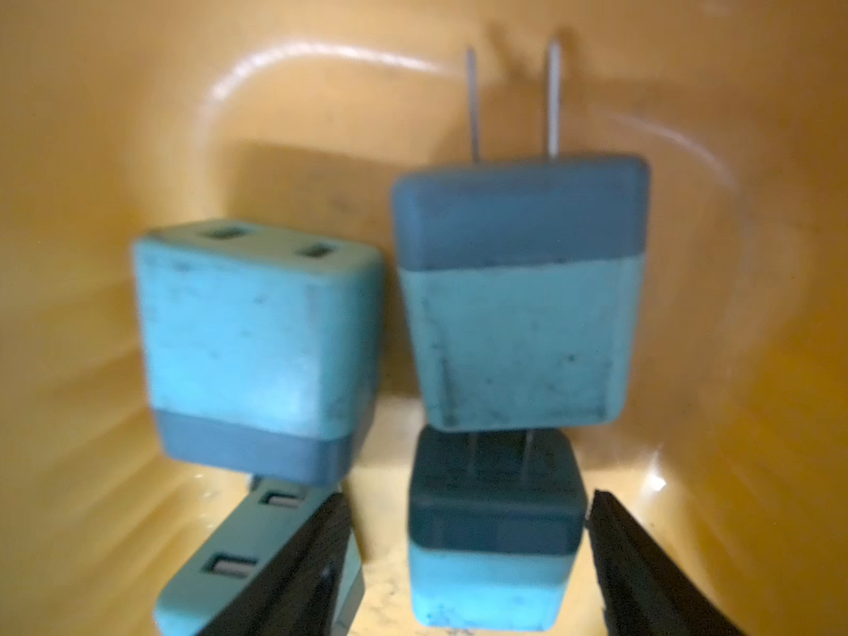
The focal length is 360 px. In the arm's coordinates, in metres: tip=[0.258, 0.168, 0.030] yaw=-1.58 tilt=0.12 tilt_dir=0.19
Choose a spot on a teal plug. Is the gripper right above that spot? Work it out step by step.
Teal plug: pixel (491, 550)
Spot straight below the gripper: (473, 519)
Error right in the picture ≈ 0.005 m
Error up in the picture ≈ 0.005 m, after correcting for the viewing angle (in raw pixels, the point is below the landing spot)
Picture right, in the arm's axes = (cos(yaw), sin(yaw)) = (cos(-1.58), sin(-1.58)) = (-0.009, -1.000)
Picture up, in the arm's axes = (-sin(yaw), cos(yaw)) = (1.000, -0.009)
Move = error right × picture right + error up × picture up = 0.005 × (-0.009, -1.000) + 0.005 × (1.000, -0.009) = (0.005, -0.005) m
Target = tip + move = (0.258, 0.168) + (0.005, -0.005) = (0.263, 0.163) m
Length of the move = √(0.005² + (-0.005)²) = 0.007 m
Lined up (within 0.02 m)? 0.007 < 0.02, so yes
